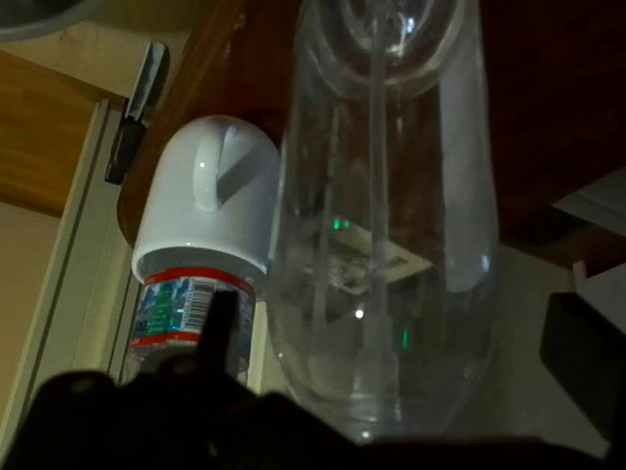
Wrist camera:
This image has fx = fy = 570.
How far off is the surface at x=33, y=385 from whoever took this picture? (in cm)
That's 148.2 centimeters.
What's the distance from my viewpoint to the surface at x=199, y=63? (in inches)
12.9 inches, roughly.
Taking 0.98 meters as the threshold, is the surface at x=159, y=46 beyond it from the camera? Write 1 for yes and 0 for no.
0
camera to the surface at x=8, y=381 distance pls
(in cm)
Around 219.8 centimeters.
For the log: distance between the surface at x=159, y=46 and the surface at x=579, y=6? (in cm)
It's about 35.5 centimeters.
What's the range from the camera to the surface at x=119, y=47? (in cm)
50.9 centimeters or so.
